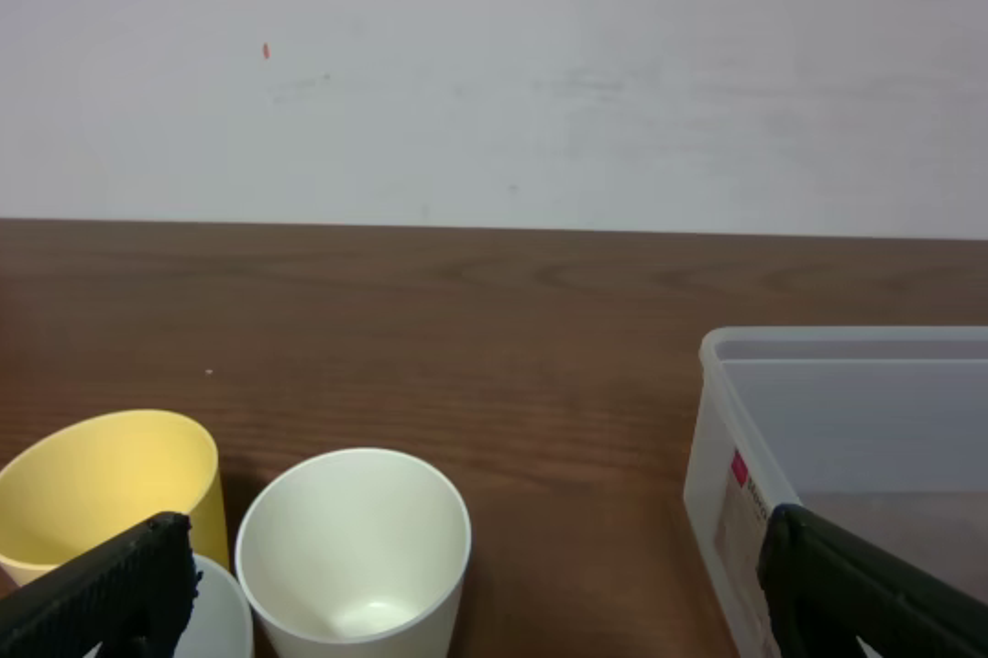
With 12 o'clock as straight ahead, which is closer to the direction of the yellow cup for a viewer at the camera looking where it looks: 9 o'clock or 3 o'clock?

9 o'clock

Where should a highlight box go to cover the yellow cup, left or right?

Left

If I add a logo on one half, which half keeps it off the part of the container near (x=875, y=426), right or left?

Left

